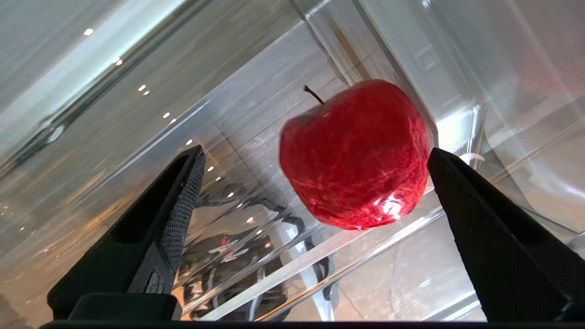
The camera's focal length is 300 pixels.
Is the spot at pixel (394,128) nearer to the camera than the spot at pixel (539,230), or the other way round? spot at pixel (539,230)
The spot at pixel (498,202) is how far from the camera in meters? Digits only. 0.084
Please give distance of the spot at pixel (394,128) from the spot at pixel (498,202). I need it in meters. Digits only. 0.053
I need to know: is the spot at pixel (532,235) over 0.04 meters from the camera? yes
